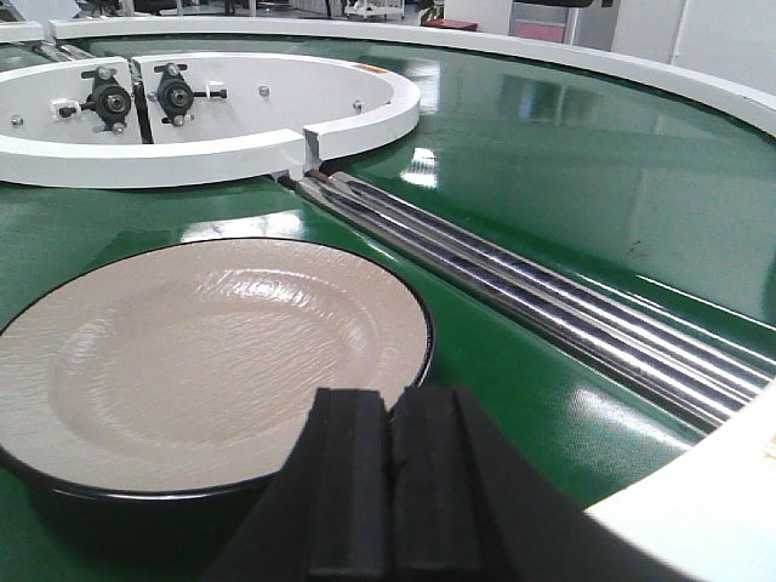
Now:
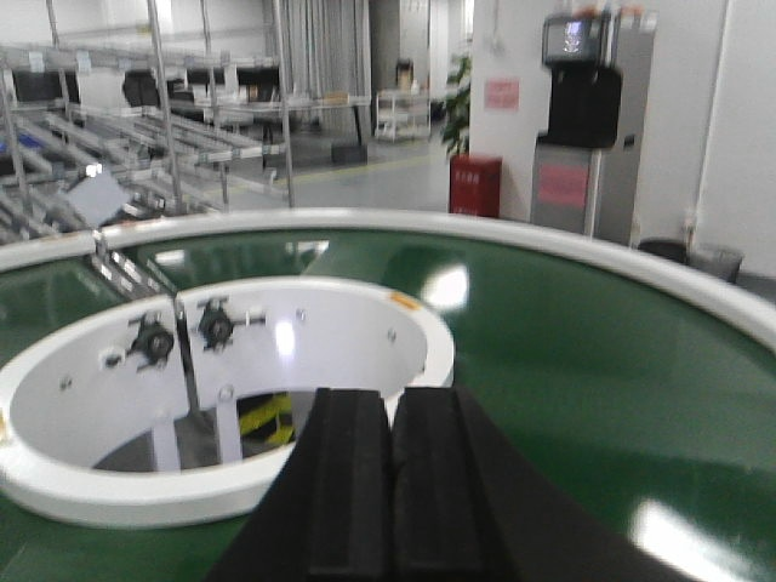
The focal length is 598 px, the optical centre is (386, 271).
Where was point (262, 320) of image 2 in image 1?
[223, 95]
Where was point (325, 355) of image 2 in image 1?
hidden
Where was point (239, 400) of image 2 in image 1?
hidden
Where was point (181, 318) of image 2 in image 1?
[137, 84]
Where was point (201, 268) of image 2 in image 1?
hidden
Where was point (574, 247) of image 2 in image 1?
[546, 49]
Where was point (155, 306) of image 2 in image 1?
[110, 63]
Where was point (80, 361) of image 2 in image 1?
[32, 105]
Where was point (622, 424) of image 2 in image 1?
[582, 150]
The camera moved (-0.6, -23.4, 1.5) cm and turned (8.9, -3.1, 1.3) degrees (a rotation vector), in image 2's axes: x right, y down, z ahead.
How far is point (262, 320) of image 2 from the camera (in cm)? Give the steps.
Same point in image 1: (223, 95)
Lens distortion: small
Corrected for the turn = (223, 95) rotated by (-8.9, 3.1, -1.3) degrees = (259, 197)
Disparity in y = 197 - 320 = -123 px
Pixels from centre = 197 - 271 = -74 px
Depth = (focal length * move down - pixels from centre * move ahead) / disparity = (598 * (-23.4) - (-74) * 1.5) / (-123) = (-13993.2 - (-111)) / (-123) = -13882.2 / (-123) = 112.9 cm
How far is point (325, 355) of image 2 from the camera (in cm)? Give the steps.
Same point in image 1: hidden, so can't triangulate
Estimated depth ~ 114.9 cm
